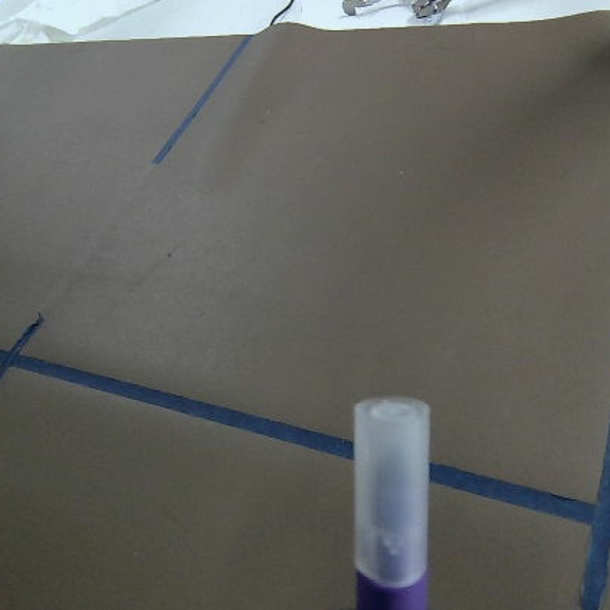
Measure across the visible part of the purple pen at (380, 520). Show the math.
Physical span ≈ 1.4 cm
Edge pixels: (356, 520), (426, 520)
Span in the image = 426 − 356 = 70 px
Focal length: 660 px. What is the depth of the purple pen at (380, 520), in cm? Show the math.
Distance from the camera = focal length × physical span ÷ span in the image = 660 × 1.4 ÷ 70 = 13.2 cm
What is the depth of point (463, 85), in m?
0.529
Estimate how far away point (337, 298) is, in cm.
42.8
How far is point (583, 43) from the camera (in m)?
0.517
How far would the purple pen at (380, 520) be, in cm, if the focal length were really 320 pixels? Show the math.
Distance from the camera = focal length × physical span ÷ span in the image = 320 × 1.4 ÷ 70 = 6.4 cm
